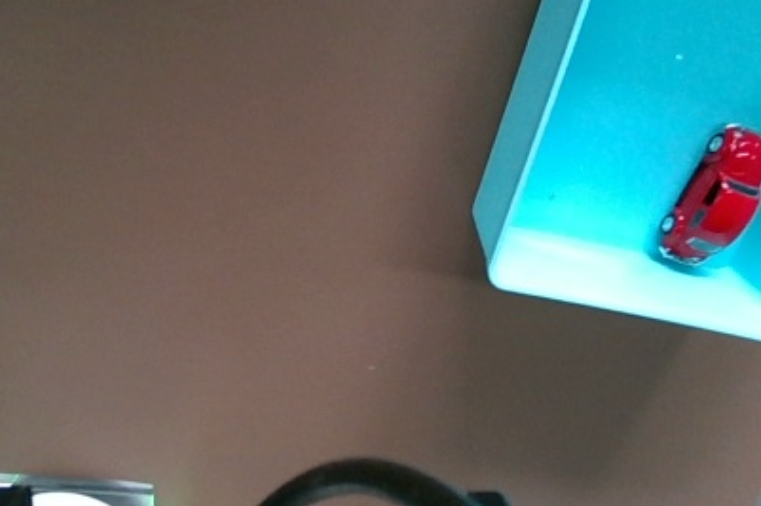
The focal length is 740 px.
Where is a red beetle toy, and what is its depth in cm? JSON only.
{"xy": [716, 192], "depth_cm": 49.5}
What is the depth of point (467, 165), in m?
0.53
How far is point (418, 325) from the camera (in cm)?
58.2
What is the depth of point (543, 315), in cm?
57.9
